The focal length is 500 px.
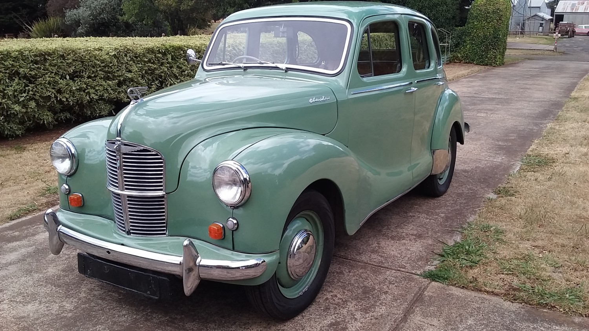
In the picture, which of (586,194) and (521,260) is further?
(586,194)

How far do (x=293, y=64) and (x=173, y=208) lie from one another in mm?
1504

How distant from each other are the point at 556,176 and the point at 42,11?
124ft

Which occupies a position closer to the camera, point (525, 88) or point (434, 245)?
point (434, 245)

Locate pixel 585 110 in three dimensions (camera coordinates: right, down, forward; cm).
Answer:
(559, -105, 962)

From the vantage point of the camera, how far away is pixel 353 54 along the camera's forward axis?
3551mm

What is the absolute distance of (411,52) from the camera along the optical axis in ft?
13.9

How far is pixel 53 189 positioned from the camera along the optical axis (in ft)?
17.3

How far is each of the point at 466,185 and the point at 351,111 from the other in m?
2.50

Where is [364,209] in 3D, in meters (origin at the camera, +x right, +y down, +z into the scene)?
(0.49, 0.31, 3.46)

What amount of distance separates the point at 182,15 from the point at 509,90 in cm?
1811

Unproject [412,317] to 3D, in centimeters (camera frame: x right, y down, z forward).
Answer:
(69, 89, 295)

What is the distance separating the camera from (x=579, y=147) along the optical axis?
684cm

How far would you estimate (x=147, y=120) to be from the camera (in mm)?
2748

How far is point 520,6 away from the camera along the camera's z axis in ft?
190

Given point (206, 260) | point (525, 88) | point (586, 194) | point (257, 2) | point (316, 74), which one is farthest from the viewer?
point (257, 2)

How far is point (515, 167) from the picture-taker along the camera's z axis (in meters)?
6.04

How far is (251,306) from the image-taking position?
3.10 metres

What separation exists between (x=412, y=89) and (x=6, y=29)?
38.1 meters

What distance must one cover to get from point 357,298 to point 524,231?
179cm

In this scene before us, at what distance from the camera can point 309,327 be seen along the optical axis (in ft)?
9.39

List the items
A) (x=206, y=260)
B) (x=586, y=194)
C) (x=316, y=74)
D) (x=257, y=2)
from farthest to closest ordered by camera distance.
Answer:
(x=257, y=2) > (x=586, y=194) > (x=316, y=74) > (x=206, y=260)
